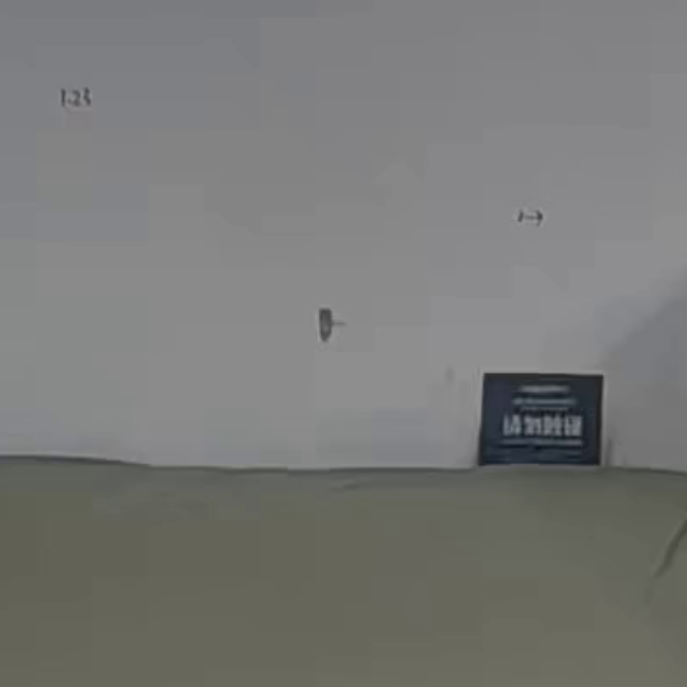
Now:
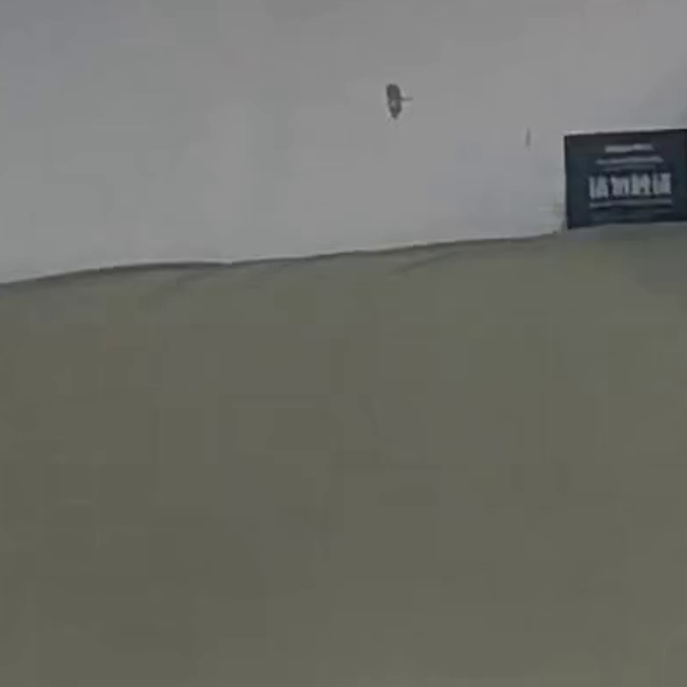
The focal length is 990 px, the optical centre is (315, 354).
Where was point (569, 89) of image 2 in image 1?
[494, 327]
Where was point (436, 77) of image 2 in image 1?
[366, 303]
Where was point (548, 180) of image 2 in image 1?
[465, 414]
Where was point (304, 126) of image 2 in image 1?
[236, 337]
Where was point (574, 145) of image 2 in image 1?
[493, 382]
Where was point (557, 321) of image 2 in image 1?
[470, 562]
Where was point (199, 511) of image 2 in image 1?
out of view
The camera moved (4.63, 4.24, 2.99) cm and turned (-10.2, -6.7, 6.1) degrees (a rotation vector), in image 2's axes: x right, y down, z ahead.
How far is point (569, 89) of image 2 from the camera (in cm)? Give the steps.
In image 1: (494, 327)
Lens distortion: too large to triangulate
Estimated depth: about 123.7 cm
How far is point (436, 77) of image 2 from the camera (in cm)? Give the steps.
In image 1: (366, 303)
Lens distortion: too large to triangulate
Estimated depth: about 123.0 cm
